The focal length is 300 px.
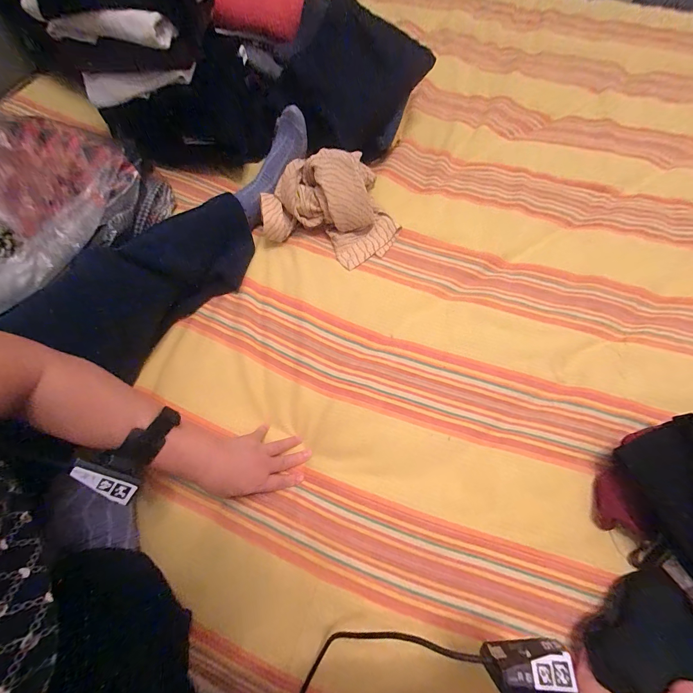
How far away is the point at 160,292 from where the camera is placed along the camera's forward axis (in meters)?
0.48

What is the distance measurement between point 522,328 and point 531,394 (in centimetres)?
10.9

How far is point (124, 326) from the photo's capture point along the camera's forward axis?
0.49 metres

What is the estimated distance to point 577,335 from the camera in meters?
0.50

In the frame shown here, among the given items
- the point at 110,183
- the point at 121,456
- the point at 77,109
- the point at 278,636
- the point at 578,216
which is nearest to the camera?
the point at 121,456

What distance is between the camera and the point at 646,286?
0.54 metres

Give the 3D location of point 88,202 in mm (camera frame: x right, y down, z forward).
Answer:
(-400, -223, 467)

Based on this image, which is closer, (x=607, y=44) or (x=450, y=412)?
(x=450, y=412)

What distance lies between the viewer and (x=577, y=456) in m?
0.43

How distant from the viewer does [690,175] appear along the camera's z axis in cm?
61.1

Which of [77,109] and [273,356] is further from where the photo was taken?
[77,109]

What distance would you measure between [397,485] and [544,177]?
2.189ft

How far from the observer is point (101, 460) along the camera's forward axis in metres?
0.32

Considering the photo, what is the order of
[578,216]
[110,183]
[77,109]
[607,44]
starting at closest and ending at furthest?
[110,183] < [578,216] < [77,109] < [607,44]

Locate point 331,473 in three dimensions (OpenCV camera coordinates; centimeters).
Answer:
(-2.3, 19.0, 45.1)

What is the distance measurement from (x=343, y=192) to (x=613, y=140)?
0.63 meters

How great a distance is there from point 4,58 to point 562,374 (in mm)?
1330

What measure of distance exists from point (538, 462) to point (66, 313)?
0.71 metres

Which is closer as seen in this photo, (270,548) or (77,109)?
(270,548)

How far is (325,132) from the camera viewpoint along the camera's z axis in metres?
0.62

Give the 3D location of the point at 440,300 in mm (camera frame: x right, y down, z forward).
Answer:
(164, -80, 526)

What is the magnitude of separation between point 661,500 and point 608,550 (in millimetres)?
91

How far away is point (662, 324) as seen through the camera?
50.0cm
